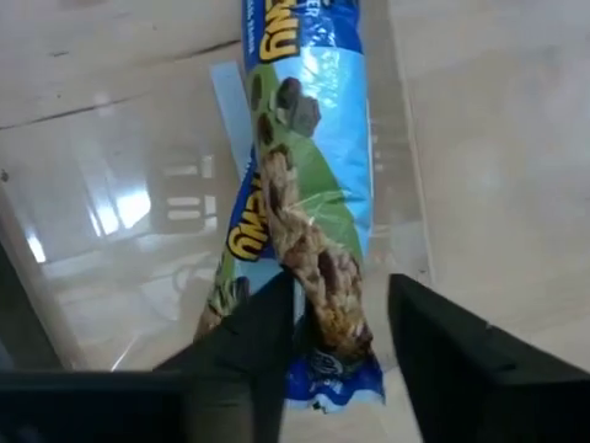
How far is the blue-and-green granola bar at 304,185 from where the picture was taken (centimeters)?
8.9 centimeters
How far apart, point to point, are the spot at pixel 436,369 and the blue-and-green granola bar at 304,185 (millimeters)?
46 millimeters
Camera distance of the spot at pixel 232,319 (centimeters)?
7.6 centimeters
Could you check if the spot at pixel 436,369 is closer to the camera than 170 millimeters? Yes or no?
Yes
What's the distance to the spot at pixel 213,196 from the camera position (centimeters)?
14.5 centimeters
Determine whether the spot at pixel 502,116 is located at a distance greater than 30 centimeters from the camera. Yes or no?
No
